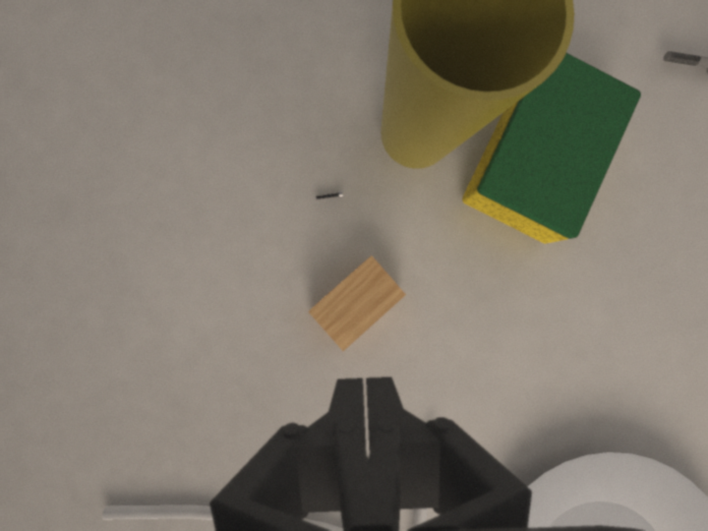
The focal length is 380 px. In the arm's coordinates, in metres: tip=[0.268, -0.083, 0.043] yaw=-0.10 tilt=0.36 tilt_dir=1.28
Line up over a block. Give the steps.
Block: at (357, 303)
Spot straight below the gripper: (351, 353)
Offset right in the picture ≈ 0.004 m
Offset up in the picture ≈ 0.033 m
Picture right, in the arm's axes = (cos(yaw), sin(yaw)) = (cos(-0.10), sin(-0.10)) = (0.995, -0.100)
Picture up, in the arm's axes = (-sin(yaw), cos(yaw)) = (0.100, 0.995)
Move = offset right × picture right + offset up × picture up = 0.004 × (0.995, -0.100) + 0.033 × (0.100, 0.995) = (0.007, 0.032) m
New position = tip + move = (0.268, -0.083) + (0.007, 0.032) = (0.275, -0.051) m
Length of the move = √(0.007² + 0.032²) = 0.033 m
Already lined up (within 0.02 m)? 0.033 ≥ 0.02, so no
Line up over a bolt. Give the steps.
Bolt: at (330, 196)
Spot straight below the gripper: (351, 353)
Offset right in the picture ≈ -0.008 m
Offset up in the picture ≈ 0.099 m
Picture right, in the arm's axes = (cos(yaw), sin(yaw)) = (cos(-0.10), sin(-0.10)) = (0.995, -0.100)
Picture up, in the arm's axes = (-sin(yaw), cos(yaw)) = (0.100, 0.995)
Move = offset right × picture right + offset up × picture up = -0.008 × (0.995, -0.100) + 0.099 × (0.100, 0.995) = (0.002, 0.099) m
New position = tip + move = (0.268, -0.083) + (0.002, 0.099) = (0.270, 0.016) m
Length of the move = √(0.002² + 0.099²) = 0.099 m
Already lined up (within 0.02 m)? 0.099 ≥ 0.02, so no
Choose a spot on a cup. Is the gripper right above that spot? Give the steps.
Cup: at (465, 60)
Spot straight below the gripper: (351, 353)
Offset right in the picture ≈ 0.065 m
Offset up in the picture ≈ 0.156 m
Picture right, in the arm's axes = (cos(yaw), sin(yaw)) = (cos(-0.10), sin(-0.10)) = (0.995, -0.100)
Picture up, in the arm's axes = (-sin(yaw), cos(yaw)) = (0.100, 0.995)
Move = offset right × picture right + offset up × picture up = 0.065 × (0.995, -0.100) + 0.156 × (0.100, 0.995) = (0.080, 0.149) m
New position = tip + move = (0.268, -0.083) + (0.080, 0.149) = (0.348, 0.066) m
Length of the move = √(0.080² + 0.149²) = 0.169 m
Lined up (within 0.02 m)? 0.169 ≥ 0.02, so no
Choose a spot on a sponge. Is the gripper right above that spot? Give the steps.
Sponge: at (553, 151)
Spot straight below the gripper: (351, 353)
Offset right in the picture ≈ 0.118 m
Offset up in the picture ≈ 0.112 m
Picture right, in the arm's axes = (cos(yaw), sin(yaw)) = (cos(-0.10), sin(-0.10)) = (0.995, -0.100)
Picture up, in the arm's axes = (-sin(yaw), cos(yaw)) = (0.100, 0.995)
Move = offset right × picture right + offset up × picture up = 0.118 × (0.995, -0.100) + 0.112 × (0.100, 0.995) = (0.129, 0.100) m
New position = tip + move = (0.268, -0.083) + (0.129, 0.100) = (0.397, 0.017) m
Length of the move = √(0.129² + 0.100²) = 0.163 m
Lined up (within 0.02 m)? 0.163 ≥ 0.02, so no
